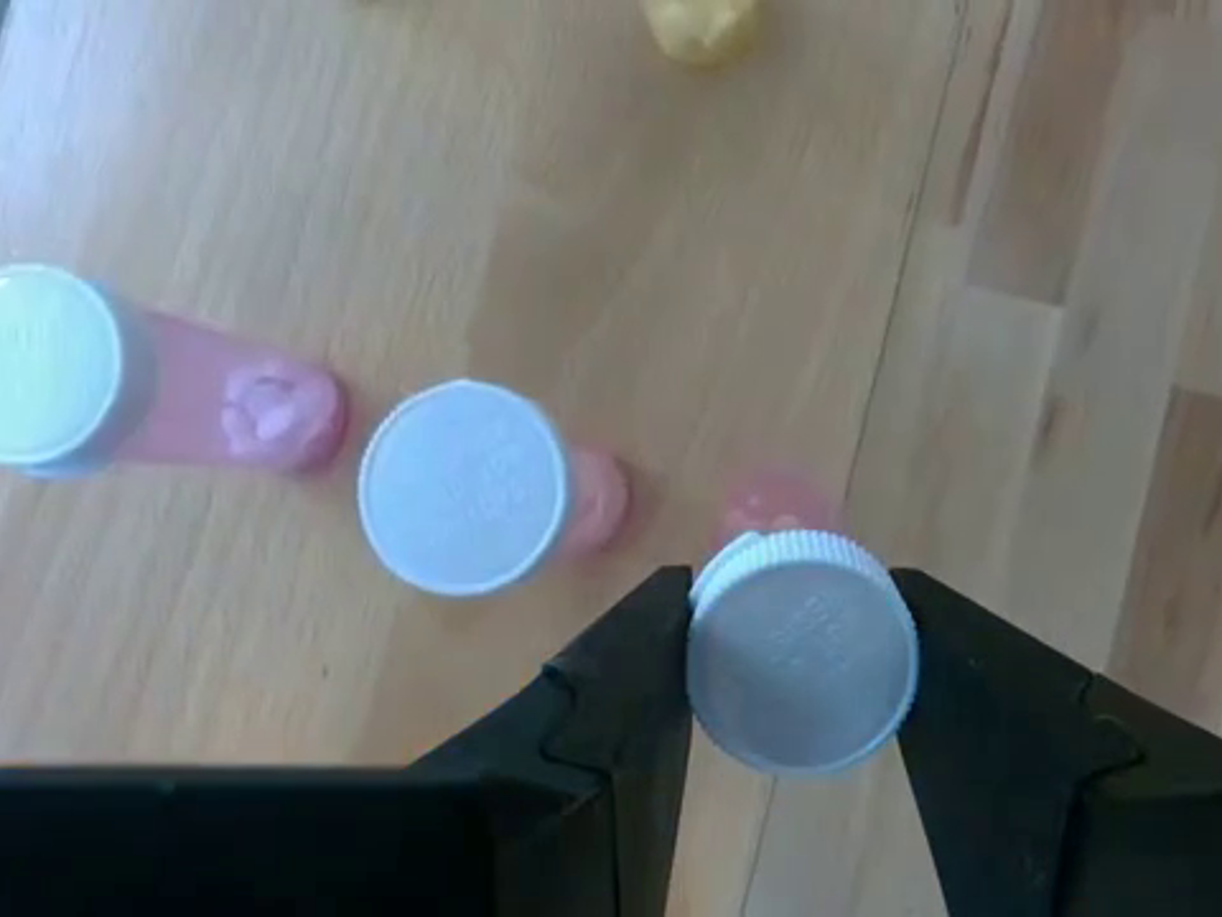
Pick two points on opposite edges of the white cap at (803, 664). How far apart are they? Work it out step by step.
Physical size ≈ 2.6 cm
Opposite edges: (803, 531), (803, 773)
Apparent size = 773 - 531 = 242 px
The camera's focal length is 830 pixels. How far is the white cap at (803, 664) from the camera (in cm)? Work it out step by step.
Distance = focal length * physical size / apparent size = 830 * 2.6 / 242 = 8.9 cm
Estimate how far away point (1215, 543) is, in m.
0.29
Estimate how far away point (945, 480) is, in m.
0.30
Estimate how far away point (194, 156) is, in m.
0.17
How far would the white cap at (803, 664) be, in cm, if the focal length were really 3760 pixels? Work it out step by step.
Distance = focal length * physical size / apparent size = 3760 * 2.6 / 242 = 40.4 cm
